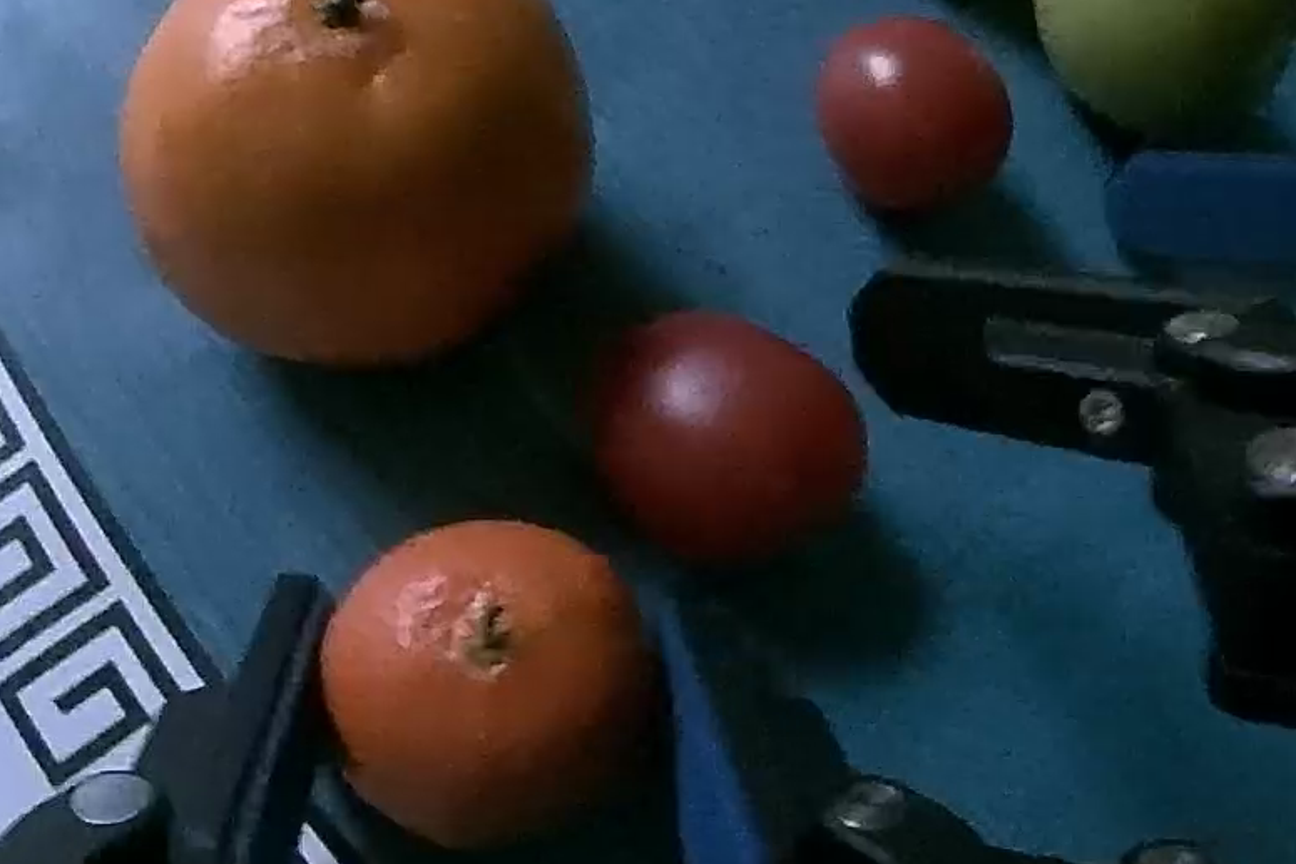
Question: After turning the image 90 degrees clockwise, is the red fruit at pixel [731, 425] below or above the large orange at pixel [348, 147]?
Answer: Below

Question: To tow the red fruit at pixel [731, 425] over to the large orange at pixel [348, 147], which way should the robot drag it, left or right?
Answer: Left

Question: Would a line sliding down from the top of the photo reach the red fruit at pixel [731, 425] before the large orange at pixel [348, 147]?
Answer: No

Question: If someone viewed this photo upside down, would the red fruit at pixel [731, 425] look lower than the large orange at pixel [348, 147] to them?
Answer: No

